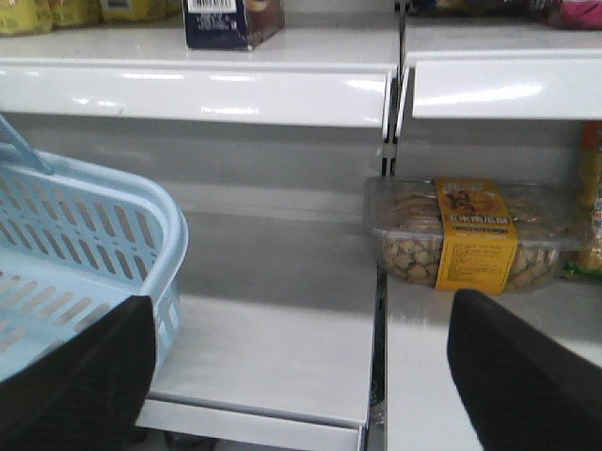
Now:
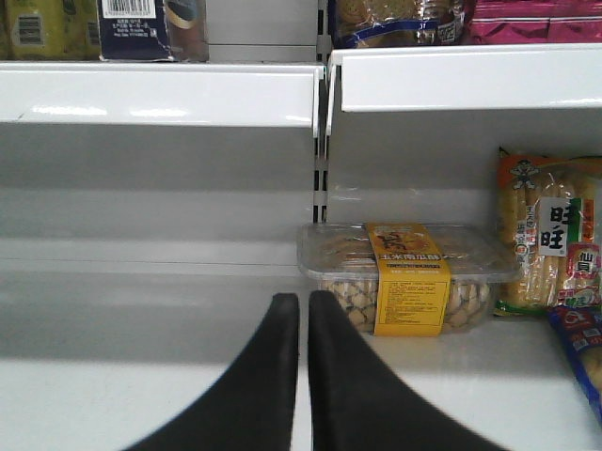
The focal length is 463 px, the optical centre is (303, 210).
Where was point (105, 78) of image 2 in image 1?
[192, 78]
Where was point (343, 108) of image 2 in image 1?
[414, 114]
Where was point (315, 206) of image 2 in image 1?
[384, 158]
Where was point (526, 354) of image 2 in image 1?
[589, 319]
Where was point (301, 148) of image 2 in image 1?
hidden
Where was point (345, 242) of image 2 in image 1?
[412, 199]
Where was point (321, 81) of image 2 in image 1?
[393, 79]
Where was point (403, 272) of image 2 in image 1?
[469, 235]
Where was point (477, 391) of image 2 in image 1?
hidden
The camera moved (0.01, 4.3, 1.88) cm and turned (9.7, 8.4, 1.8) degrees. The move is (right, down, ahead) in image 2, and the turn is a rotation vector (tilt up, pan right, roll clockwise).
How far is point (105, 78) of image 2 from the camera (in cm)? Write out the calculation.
Match in image 1: (192, 78)
Lens distortion: small
With the camera's turn undone = (192, 78) rotated by (-9.7, -8.4, -1.8) degrees = (119, 160)
Disparity in y = 160 - 78 = 82 px
Pixels from centre = 160 - 210 = -50 px
Depth = (focal length * move down - pixels from centre * move ahead) / disparity = (463 * 4.3 - (-50) * 1.88) / 82 = (1990.9 - (-94)) / 82 = 2084.9 / 82 = 25.4 cm
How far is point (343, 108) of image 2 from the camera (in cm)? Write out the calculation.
Match in image 1: (414, 114)
Lens distortion: small
With the camera's turn undone = (414, 114) rotated by (-9.7, -8.4, -1.8) degrees = (341, 193)
Disparity in y = 193 - 108 = 85 px
Pixels from centre = 193 - 210 = -17 px
Depth = (focal length * move down - pixels from centre * move ahead) / disparity = (463 * 4.3 - (-17) * 1.88) / 85 = (1990.9 - (-31.96)) / 85 = 2022.86 / 85 = 23.8 cm
